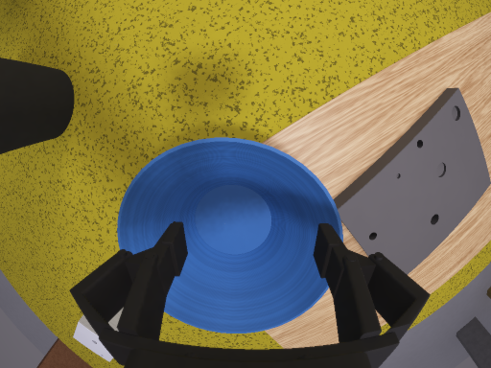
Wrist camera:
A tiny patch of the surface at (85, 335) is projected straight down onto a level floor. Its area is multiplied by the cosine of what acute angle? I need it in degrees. ~0°
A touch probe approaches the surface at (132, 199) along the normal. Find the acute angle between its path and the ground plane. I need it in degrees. ~35°
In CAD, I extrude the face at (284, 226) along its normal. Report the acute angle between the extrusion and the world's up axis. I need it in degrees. ~55°
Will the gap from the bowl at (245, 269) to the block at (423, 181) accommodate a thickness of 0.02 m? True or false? true
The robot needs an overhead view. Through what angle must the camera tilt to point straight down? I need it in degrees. ~16°
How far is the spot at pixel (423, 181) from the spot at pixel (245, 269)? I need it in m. ~0.20 m
